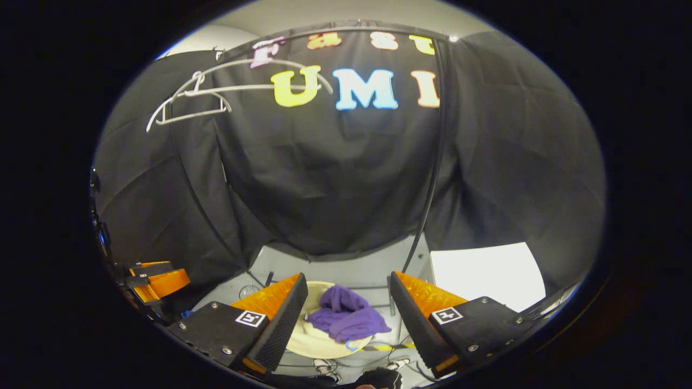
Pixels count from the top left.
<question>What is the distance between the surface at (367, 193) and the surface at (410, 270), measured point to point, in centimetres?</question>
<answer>about 70.2 centimetres</answer>
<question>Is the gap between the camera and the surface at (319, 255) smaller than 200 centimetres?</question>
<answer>yes</answer>
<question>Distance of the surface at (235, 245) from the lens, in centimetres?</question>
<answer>about 107.0 centimetres</answer>
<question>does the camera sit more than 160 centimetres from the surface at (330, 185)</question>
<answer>no</answer>
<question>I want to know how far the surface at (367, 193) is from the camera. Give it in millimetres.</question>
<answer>about 1125 millimetres</answer>
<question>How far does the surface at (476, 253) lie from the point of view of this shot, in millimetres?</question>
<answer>about 495 millimetres</answer>
